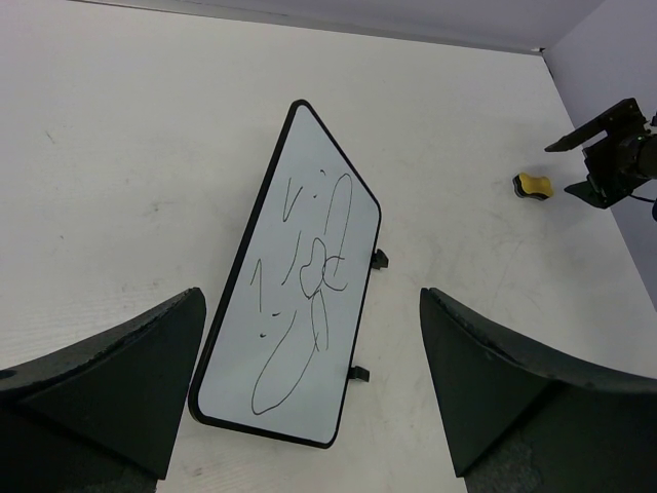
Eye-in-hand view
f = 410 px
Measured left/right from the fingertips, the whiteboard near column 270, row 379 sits 0.042 metres left.
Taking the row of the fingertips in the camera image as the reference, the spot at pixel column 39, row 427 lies below it.
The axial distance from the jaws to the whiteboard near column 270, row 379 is 0.047 metres.
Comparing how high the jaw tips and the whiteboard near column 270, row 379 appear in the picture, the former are higher.
